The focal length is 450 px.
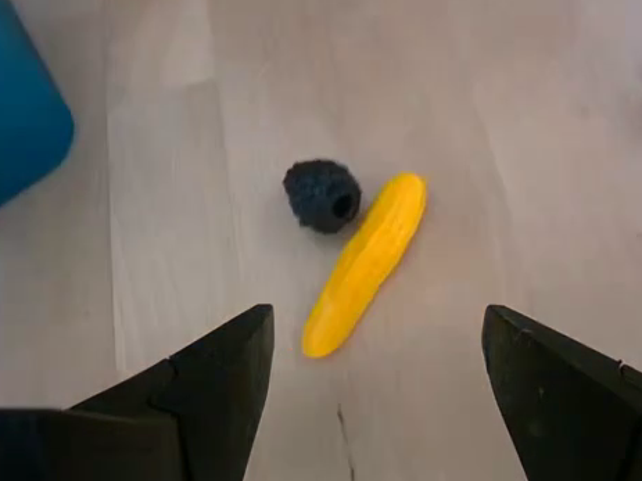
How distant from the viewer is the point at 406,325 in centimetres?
14.0

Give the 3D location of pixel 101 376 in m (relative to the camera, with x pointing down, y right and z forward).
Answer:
(0.046, -0.074, 0.153)

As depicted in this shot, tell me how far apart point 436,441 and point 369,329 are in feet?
0.125

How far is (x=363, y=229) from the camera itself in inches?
5.46

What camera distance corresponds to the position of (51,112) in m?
0.167

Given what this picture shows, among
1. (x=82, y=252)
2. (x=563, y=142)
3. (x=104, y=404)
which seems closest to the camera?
(x=104, y=404)

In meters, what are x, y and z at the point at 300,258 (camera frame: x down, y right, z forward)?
(0.006, -0.007, 0.152)

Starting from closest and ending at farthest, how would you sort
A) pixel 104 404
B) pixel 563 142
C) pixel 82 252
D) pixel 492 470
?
1. pixel 104 404
2. pixel 492 470
3. pixel 563 142
4. pixel 82 252

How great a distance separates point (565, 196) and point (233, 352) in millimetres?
119

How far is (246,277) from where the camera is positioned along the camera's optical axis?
0.504ft

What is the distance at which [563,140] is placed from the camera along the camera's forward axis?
0.147 meters

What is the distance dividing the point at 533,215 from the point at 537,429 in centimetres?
8.2

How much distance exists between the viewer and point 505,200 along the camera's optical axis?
0.145 meters

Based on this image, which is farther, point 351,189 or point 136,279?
point 136,279

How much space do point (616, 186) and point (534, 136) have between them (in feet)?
0.100

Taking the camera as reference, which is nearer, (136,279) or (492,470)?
(492,470)

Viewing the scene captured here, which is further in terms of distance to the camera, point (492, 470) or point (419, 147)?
point (419, 147)

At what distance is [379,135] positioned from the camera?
0.523 feet

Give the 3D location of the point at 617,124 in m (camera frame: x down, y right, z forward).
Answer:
(-0.039, 0.100, 0.146)

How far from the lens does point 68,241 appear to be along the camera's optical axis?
0.557 feet

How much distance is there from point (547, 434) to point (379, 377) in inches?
2.57

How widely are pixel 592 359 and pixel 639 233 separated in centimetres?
8.5

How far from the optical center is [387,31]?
0.171 meters
